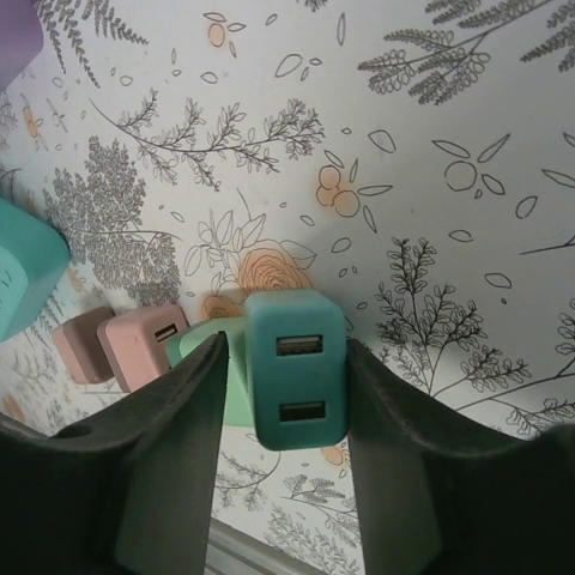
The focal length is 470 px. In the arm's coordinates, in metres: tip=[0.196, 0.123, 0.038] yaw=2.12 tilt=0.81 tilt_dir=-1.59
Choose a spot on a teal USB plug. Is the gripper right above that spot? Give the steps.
Teal USB plug: at (295, 326)
Where the gripper would land: (283, 346)
Error right in the picture ≈ 0.013 m
Error up in the picture ≈ 0.017 m
Picture right, in the arm's axes = (cos(yaw), sin(yaw)) = (cos(2.12), sin(2.12)) = (-0.522, 0.853)
Picture up, in the arm's axes = (-sin(yaw), cos(yaw)) = (-0.853, -0.522)
Move = error right * picture right + error up * picture up = 0.013 * (-0.522, 0.853) + 0.017 * (-0.853, -0.522) = (-0.021, 0.002) m
Target = tip + move = (0.196, 0.123) + (-0.021, 0.002) = (0.175, 0.125) m
Length of the move = sqrt((-0.021)^2 + 0.002^2) = 0.021 m
Lined up (within 0.02 m)? 0.021 >= 0.02, so no
